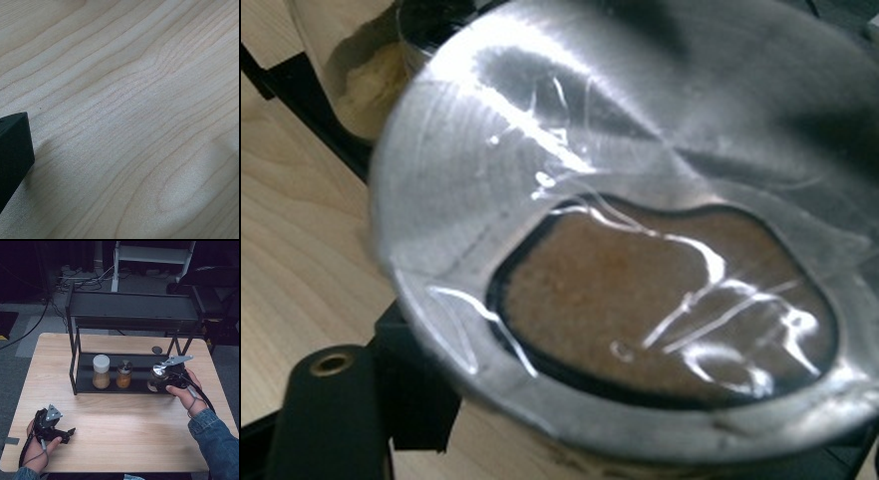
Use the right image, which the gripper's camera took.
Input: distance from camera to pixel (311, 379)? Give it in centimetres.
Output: 6.5
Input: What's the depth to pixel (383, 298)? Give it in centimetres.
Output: 22.4
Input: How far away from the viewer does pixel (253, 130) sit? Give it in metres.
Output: 0.281
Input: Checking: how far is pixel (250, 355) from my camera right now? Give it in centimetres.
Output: 20.9
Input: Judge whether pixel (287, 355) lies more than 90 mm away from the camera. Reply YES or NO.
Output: YES
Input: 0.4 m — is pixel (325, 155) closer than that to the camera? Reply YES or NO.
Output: YES
